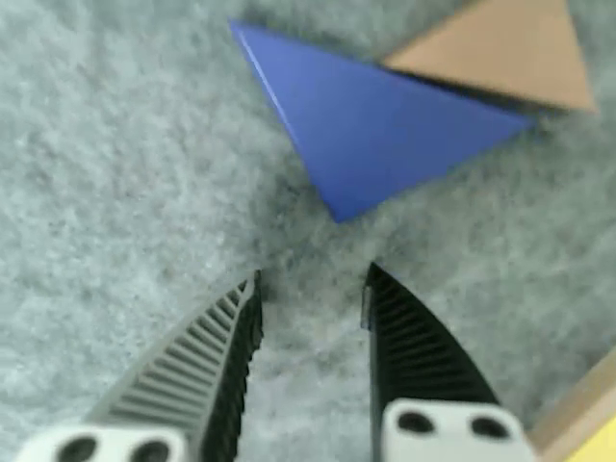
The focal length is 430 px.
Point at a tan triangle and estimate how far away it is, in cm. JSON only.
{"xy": [500, 48], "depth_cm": 8.8}
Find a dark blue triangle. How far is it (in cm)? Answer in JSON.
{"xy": [376, 135], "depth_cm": 9.6}
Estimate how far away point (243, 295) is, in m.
0.110
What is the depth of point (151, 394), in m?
0.084
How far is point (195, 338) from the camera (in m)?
0.098
